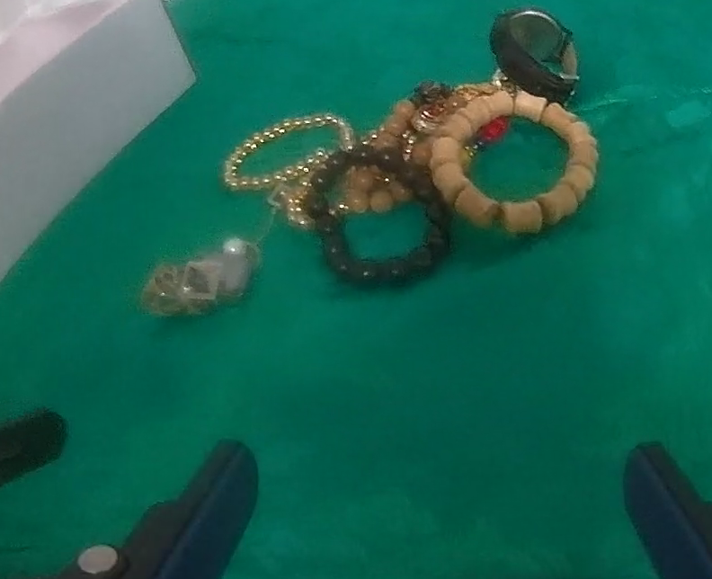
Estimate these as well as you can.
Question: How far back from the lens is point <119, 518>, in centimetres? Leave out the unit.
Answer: 19.6

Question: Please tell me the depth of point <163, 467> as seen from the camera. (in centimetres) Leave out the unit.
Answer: 20.7

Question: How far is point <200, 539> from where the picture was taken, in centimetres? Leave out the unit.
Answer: 8.5

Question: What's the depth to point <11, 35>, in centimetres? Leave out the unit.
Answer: 52.0

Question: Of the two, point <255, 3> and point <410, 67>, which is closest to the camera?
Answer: point <410, 67>

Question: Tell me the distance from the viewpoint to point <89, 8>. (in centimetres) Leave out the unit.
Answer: 41.9

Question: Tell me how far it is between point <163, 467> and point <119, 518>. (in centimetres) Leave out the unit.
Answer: 2.9

